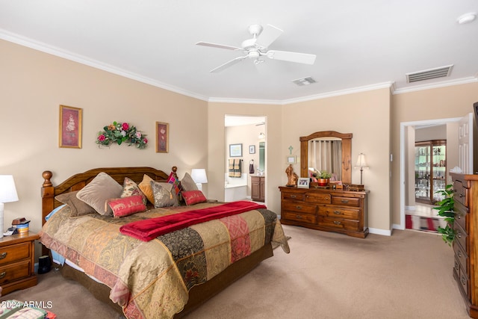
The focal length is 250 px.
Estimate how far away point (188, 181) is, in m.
3.982
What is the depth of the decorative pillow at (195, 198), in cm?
369.9
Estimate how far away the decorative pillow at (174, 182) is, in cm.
384.6
